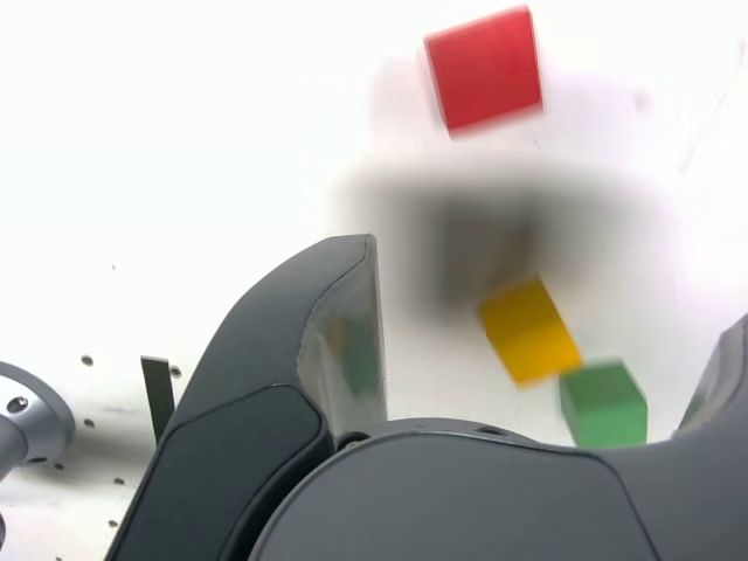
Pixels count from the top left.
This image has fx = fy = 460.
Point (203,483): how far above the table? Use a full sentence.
Measured up from the table, point (203,483) is at 8.0 inches.
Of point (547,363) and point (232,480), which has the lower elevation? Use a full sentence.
The one that's lower is point (547,363).
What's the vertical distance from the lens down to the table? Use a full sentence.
The lens's height over the table is 9.6 inches.
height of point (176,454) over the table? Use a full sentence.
Relative to the table, the height of point (176,454) is 7.8 inches.
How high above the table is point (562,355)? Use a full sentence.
Measured up from the table, point (562,355) is at 1.5 inches.
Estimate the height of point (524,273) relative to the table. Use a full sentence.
Relative to the table, the height of point (524,273) is 0.0 inches.
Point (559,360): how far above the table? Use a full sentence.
Point (559,360) is 1.5 inches above the table.
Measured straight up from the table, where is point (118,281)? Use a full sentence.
Measured up from the table, point (118,281) is at 0.0 inches.
